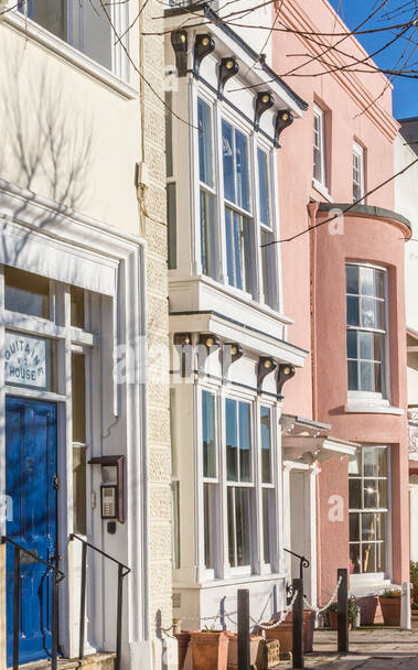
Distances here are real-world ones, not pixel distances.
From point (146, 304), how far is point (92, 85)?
1.91 meters

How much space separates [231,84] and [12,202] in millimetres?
5193

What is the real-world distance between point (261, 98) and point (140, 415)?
16.8 ft

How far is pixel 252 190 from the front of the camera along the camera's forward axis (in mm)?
14200

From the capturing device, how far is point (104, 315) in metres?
11.0

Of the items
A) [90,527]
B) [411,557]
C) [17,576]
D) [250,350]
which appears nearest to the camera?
[17,576]

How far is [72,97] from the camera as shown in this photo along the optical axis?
10.2m

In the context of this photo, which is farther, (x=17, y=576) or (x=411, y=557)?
(x=411, y=557)

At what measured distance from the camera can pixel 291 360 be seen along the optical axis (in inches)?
595

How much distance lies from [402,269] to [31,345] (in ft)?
34.9

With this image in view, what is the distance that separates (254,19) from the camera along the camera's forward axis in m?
15.1

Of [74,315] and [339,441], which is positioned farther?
[339,441]

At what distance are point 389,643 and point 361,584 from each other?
334 centimetres

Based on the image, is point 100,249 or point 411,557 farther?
point 411,557

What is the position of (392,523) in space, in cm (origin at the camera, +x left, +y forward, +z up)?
(-276, 1916, -285)

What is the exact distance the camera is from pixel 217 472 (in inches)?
510

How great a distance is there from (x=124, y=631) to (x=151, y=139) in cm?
440

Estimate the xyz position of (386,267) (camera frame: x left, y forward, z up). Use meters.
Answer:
(-2.66, 19.32, 1.01)

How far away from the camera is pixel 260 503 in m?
14.2

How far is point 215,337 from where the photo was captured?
12.5 m

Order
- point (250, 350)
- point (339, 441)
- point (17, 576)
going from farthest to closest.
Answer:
point (339, 441) > point (250, 350) > point (17, 576)

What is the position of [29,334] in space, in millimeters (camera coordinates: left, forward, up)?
(1399, 9907, 3)

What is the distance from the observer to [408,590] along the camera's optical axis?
16216 mm
